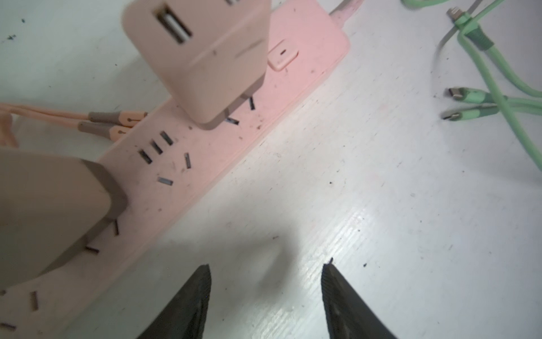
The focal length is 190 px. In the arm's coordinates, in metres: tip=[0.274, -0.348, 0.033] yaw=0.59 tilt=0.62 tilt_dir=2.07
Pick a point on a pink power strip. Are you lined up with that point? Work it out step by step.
Pink power strip: pixel (205, 164)
Spot straight below the gripper: (265, 259)
Error right in the image ~ -0.032 m
Error up in the image ~ 0.051 m
Image right, in the arm's axes = (cos(yaw), sin(yaw)) = (cos(0.59), sin(0.59)) = (0.831, 0.556)
Image up, in the arm's axes = (-sin(yaw), cos(yaw)) = (-0.556, 0.831)
Move = error right * image right + error up * image up = -0.032 * (0.831, 0.556) + 0.051 * (-0.556, 0.831) = (-0.055, 0.025) m
Goal = tip + move = (0.274, -0.348) + (-0.055, 0.025) = (0.219, -0.323) m
Distance to move = sqrt((-0.055)**2 + 0.025**2) = 0.060 m
Lined up (within 0.02 m)? 0.060 >= 0.02, so no
